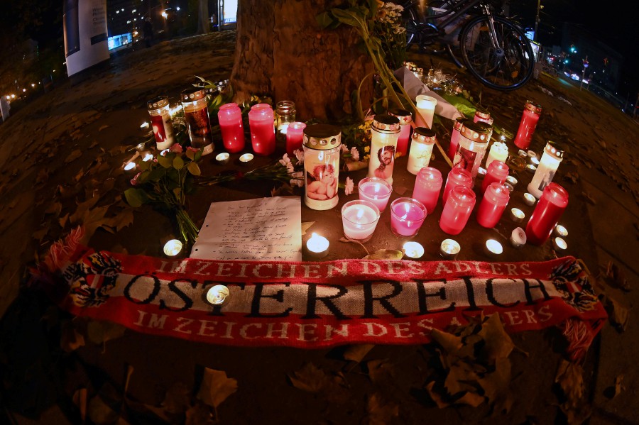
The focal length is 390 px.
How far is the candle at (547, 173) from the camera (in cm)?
88.7
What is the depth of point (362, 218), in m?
0.78
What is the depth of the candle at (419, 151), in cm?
94.0
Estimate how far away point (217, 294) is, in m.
0.68
